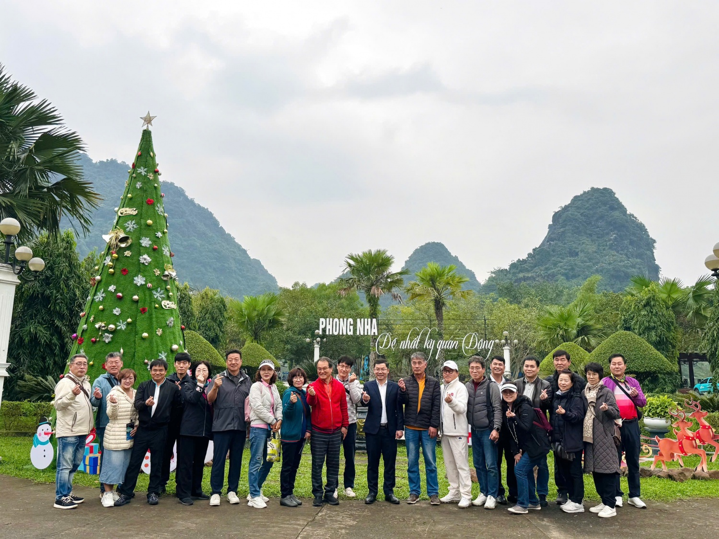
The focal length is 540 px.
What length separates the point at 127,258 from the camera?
26.0 feet

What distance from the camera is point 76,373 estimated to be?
5.65m

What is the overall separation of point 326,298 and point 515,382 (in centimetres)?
3740

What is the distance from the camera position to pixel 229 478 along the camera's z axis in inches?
221

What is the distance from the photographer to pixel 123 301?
7730mm

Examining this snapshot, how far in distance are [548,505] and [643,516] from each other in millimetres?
888

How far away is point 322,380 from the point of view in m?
5.73

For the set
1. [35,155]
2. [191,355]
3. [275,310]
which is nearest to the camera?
[35,155]

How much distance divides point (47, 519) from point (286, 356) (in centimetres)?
3245

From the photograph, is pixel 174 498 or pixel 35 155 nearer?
pixel 174 498

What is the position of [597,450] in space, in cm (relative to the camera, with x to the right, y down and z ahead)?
(232, 177, 528)

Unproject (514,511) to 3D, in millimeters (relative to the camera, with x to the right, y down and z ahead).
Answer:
(1520, 2377, 5289)

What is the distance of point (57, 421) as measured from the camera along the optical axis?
556cm

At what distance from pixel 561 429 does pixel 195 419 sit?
12.4ft

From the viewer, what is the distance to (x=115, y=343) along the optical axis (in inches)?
297

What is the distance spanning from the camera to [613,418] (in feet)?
17.5

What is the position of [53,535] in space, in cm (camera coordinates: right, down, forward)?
(-251, 219, 444)

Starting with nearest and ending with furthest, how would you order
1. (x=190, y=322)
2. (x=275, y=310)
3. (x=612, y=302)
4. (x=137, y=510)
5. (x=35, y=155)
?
(x=137, y=510) < (x=35, y=155) < (x=190, y=322) < (x=275, y=310) < (x=612, y=302)

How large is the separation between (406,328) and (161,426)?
31.6m

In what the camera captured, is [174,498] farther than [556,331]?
No

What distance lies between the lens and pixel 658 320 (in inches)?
903

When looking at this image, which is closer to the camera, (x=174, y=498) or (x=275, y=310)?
(x=174, y=498)

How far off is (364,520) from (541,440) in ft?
6.25
